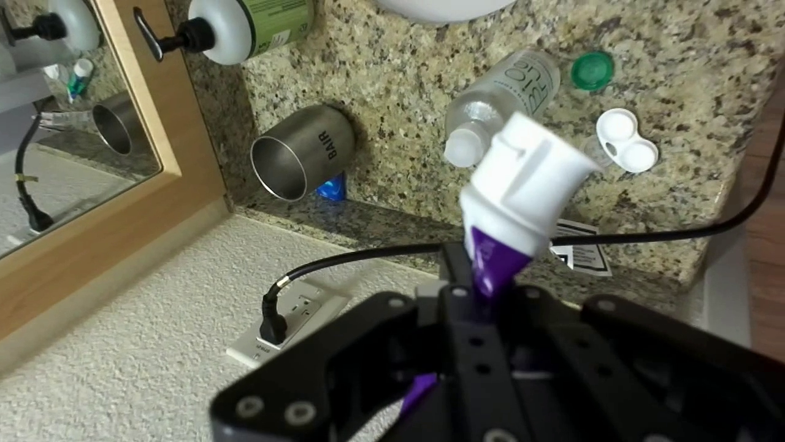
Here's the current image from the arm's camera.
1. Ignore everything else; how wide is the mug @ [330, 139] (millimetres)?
81mm
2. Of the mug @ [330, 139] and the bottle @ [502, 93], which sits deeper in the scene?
the mug
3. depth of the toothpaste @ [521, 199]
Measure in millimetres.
123mm
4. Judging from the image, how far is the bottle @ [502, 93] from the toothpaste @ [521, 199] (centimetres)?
22cm
